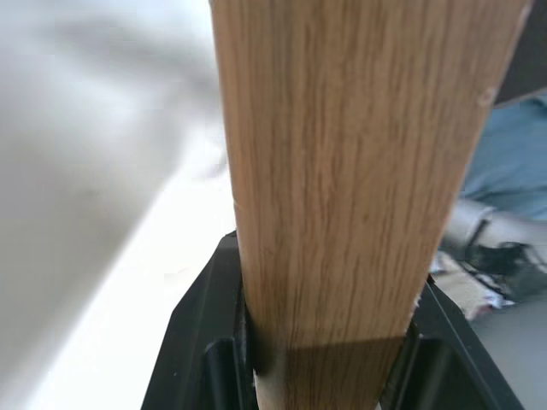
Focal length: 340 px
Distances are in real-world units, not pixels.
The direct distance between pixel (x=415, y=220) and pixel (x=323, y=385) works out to 38 millimetres.
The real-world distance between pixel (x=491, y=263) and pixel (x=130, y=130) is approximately 320 millimetres.
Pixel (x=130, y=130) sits 226 millimetres from the camera.
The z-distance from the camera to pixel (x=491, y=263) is 301 millimetres.
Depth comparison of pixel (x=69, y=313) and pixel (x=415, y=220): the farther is pixel (x=69, y=313).
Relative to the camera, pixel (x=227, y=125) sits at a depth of 50 millimetres.
